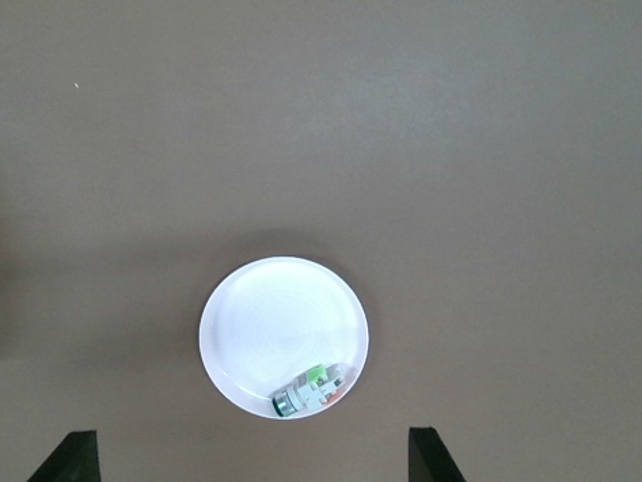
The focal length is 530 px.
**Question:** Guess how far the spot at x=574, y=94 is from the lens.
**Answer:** roughly 56 centimetres

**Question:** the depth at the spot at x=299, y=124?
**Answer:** roughly 55 centimetres

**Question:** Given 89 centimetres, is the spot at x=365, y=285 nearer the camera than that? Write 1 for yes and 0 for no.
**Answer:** 1

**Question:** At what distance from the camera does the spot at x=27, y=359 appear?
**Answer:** roughly 58 centimetres

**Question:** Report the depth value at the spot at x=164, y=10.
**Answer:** roughly 53 centimetres

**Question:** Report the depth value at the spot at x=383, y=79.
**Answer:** roughly 55 centimetres

